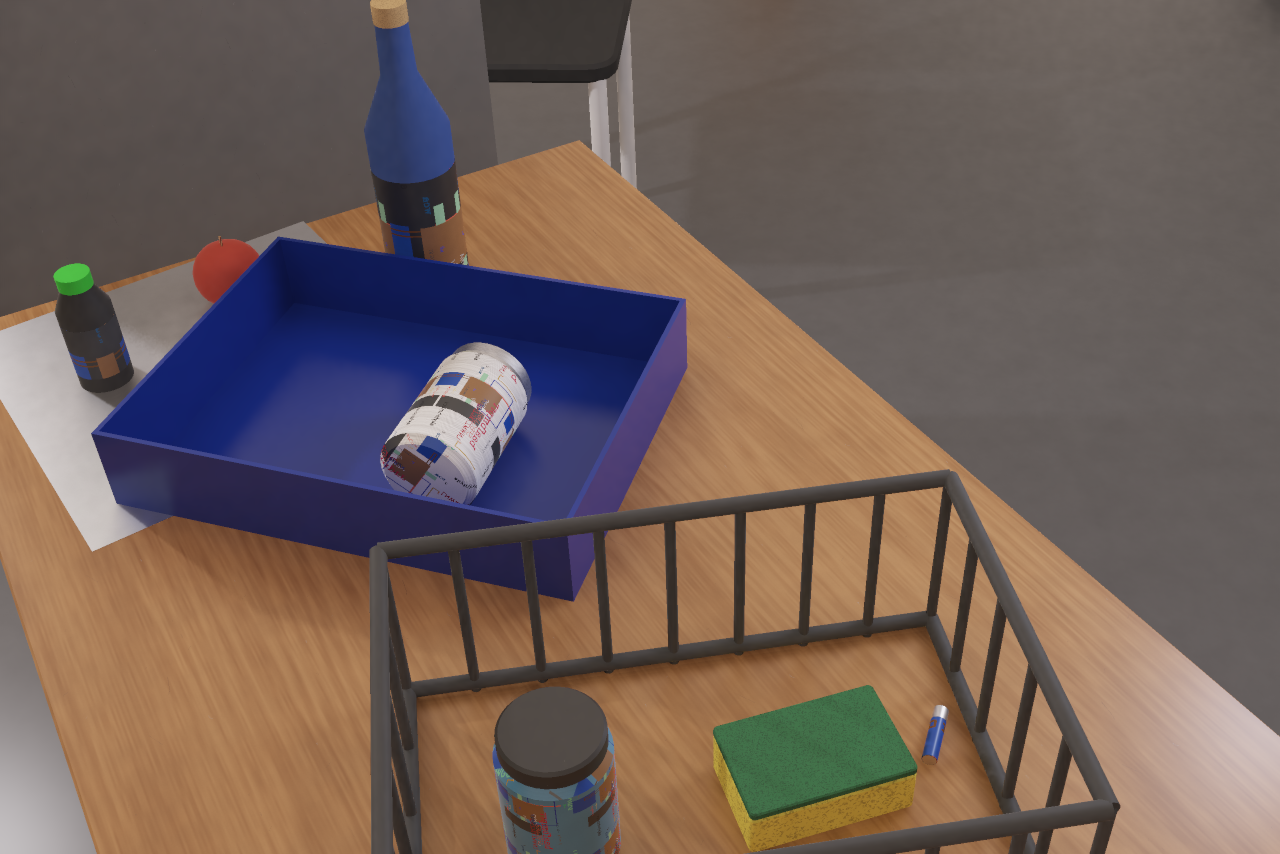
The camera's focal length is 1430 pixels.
the jar @ (458, 425) vs the battery @ (935, 735) farther: The jar.
measured depth of the bottle @ (91, 331): 1.250 m.
range to pixel (277, 223): 1.800 m.
the bottle @ (91, 331) to pixel (514, 401) straight line: 0.391 m.
pixel (647, 735) distance from viewpoint: 0.973 m.
shallower of pixel (622, 644) and pixel (1029, 473): Pixel (622, 644).
real distance pixel (1029, 473) to the jar @ (458, 425): 1.201 m.
pixel (1238, 284) distance from lens: 2.428 m.
